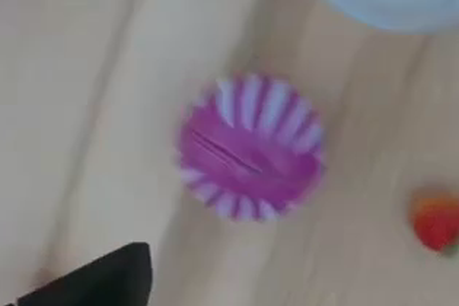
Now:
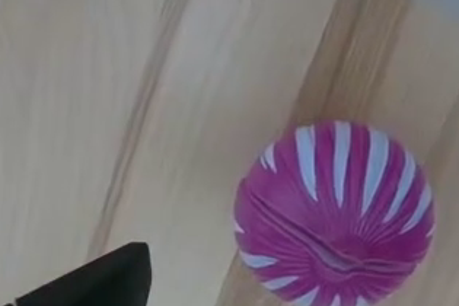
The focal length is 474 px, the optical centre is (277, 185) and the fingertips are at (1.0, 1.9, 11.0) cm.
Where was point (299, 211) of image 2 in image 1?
[220, 136]
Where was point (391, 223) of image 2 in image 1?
[289, 146]
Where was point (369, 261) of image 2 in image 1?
[272, 174]
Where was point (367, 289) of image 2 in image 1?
[274, 198]
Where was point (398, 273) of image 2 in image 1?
[294, 185]
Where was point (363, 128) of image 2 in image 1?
[270, 80]
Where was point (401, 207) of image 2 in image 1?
[297, 135]
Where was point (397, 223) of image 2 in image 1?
[293, 146]
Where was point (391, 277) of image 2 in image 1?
[291, 188]
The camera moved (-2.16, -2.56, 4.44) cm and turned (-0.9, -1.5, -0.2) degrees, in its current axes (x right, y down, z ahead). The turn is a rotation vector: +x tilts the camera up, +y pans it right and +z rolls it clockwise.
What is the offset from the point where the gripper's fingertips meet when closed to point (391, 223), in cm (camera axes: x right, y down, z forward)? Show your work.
Match in image 1: (289, 146)
Lens distortion: small
Corrected for the turn = (289, 146) rotated by (0.9, 1.5, 0.2) degrees = (302, 139)
Parallax in x = 302 - 391 = -89 px
Pixels from centre = 302 - 277 = 25 px
Depth = (focal length × move right - pixels from centre × move ahead) / parallax = (474 × (-2.16) - 25 × 4.44) / (-89) = (-1023.84 - 111) / (-89) = -1134.84 / (-89) = 12.8 cm
Right of the camera = (x - centre x) × depth / focal length = (391 - 277) × 12.8 / 474 = 3.1 cm
Down from the camera = (y - centre y) × depth / focal length = (223 - 185) × 12.8 / 474 = 1.0 cm
Offset = (right, down, depth) - fingertips = (3.1, 1.0, 12.8) - (1.0, 1.9, 11.0) = (2.1, -0.9, 1.8) cm
Is that point where the fingertips would close? no
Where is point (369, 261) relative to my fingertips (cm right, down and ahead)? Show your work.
Match in image 1: (272, 174)
Lens distortion: small
Corrected for the turn = (272, 174) rotated by (0.9, 1.5, 0.2) degrees = (284, 167)
Parallax in y = 167 - 261 = -94 px
Pixels from centre = 167 - 185 = -18 px
Depth = (focal length × move down - pixels from centre × move ahead) / parallax = (474 × (-2.56) - (-18) × 4.44) / (-94) = (-1213.44 - (-79.92)) / (-94) = -1133.52 / (-94) = 12.1 cm
Right of the camera = (x - centre x) × depth / focal length = (369 - 277) × 12.1 / 474 = 2.3 cm
Down from the camera = (y - centre y) × depth / focal length = (261 - 185) × 12.1 / 474 = 1.9 cm
Offset = (right, down, depth) - fingertips = (2.3, 1.9, 12.1) - (1.0, 1.9, 11.0) = (1.3, 0.0, 1.1) cm
Is that point where the fingertips would close? maybe
